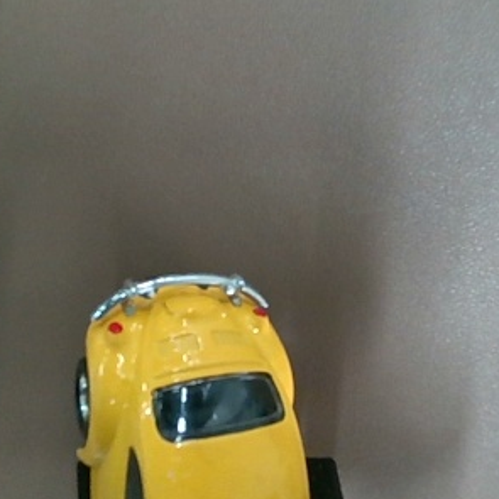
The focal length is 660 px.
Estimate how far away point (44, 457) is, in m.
0.170
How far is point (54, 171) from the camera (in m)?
0.165
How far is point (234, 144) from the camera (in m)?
0.161
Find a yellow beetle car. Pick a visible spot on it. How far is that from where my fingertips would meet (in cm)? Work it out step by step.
Where the fingertips would meet: at (236, 495), depth ≈ 16.4 cm
Yellow beetle car: at (191, 450), depth ≈ 12.3 cm
Ahead = object depth - fingertip depth = 12.3 - 16.4 = -4.1 cm
Right of the fingertips ≈ -0.6 cm
Down from the fingertips ≈ -2.4 cm
Straight-line distance = √(ahead² + right² + down²) = √((-4.1)² + (-0.6)² + (-2.4)²) = 4.8 cm
